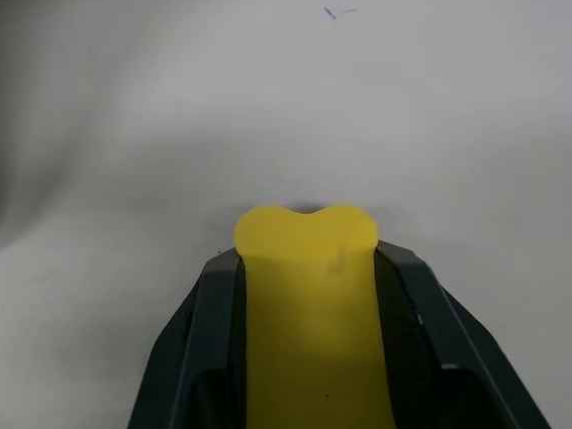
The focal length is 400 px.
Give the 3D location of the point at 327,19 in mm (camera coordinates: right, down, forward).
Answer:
(14, -66, 135)

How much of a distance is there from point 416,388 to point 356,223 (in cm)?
3.9

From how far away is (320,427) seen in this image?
2.91 inches

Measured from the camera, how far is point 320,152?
4.65 inches

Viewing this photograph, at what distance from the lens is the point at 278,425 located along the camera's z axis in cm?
7.5

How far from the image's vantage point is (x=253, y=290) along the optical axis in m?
0.087

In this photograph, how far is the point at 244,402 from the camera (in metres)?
0.070

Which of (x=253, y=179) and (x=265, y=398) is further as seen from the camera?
(x=253, y=179)

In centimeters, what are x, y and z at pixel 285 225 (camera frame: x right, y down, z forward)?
(0.0, 0.3, 9.3)

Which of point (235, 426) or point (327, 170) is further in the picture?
point (327, 170)

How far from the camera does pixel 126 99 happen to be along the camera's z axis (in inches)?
4.63

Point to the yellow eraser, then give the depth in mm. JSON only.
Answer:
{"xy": [306, 305], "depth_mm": 86}

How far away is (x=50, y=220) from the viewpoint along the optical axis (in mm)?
104

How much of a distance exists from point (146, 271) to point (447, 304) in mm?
72

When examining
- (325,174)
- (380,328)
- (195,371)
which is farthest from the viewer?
(325,174)

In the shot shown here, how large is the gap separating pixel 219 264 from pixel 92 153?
57 millimetres

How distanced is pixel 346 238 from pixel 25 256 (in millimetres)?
82

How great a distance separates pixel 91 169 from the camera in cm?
11.0
